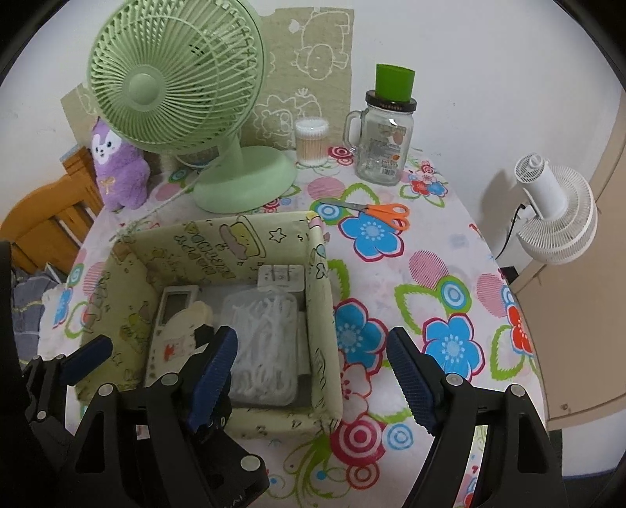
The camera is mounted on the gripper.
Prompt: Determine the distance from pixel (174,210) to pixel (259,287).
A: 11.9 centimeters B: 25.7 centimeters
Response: B

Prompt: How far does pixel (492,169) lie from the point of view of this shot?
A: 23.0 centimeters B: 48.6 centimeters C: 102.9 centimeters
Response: B

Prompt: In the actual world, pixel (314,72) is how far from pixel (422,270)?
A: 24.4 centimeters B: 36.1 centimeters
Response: B

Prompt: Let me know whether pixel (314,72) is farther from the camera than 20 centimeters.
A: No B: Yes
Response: B

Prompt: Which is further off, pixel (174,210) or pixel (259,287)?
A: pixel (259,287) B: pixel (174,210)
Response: B

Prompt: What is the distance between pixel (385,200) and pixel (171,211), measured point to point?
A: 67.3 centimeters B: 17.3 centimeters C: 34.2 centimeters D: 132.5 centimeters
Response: C

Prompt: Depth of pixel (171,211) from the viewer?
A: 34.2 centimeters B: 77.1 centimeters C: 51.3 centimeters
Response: A

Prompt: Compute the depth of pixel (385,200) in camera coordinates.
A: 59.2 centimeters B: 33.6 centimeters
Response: B

